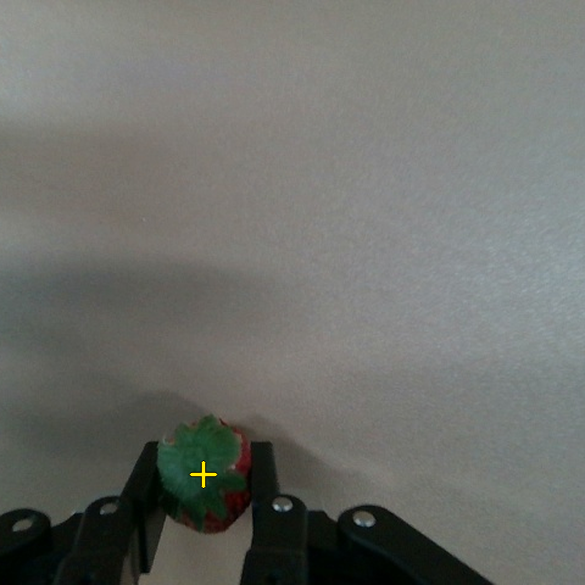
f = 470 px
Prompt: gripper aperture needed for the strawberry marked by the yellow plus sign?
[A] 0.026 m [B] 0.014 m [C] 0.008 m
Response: A

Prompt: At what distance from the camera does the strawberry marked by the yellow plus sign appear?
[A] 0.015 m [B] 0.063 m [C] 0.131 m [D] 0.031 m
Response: C

